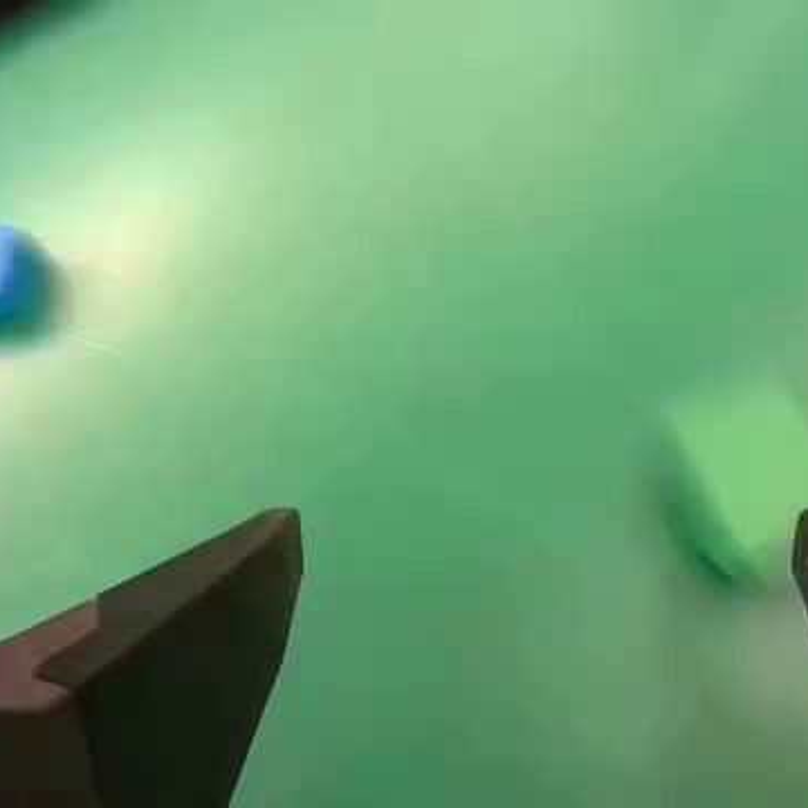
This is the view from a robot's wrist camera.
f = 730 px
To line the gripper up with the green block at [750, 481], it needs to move 4.3 cm right.
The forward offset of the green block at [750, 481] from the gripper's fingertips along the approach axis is 3.7 cm.
